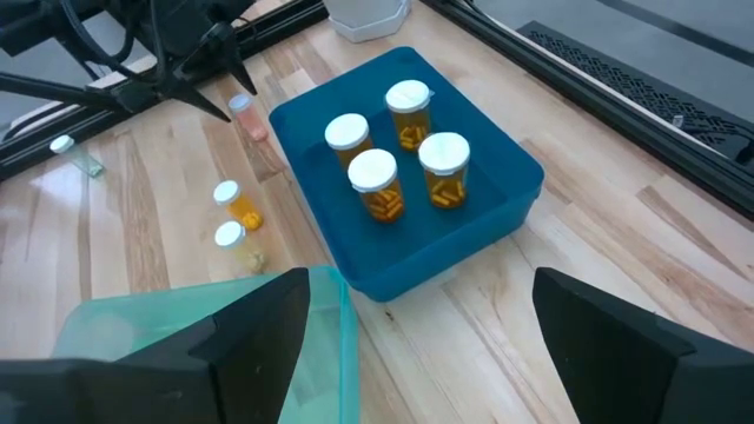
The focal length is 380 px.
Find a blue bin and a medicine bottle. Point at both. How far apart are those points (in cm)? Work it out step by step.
Blue bin: at (389, 252), depth ≈ 37.9 cm
Medicine bottle: at (372, 169), depth ≈ 35.1 cm
Difference across the image ≈ 8.0 cm
Depth difference = 37.9 − 35.1 = 2.8 cm
Total distance = √(difference across the image² + depth difference²) = √(8.0² + 2.8²) = 8.5 cm
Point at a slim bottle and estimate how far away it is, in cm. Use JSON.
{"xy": [64, 146], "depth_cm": 52.5}
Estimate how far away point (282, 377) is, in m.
0.087
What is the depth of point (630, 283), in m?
0.314
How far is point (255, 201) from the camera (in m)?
0.464
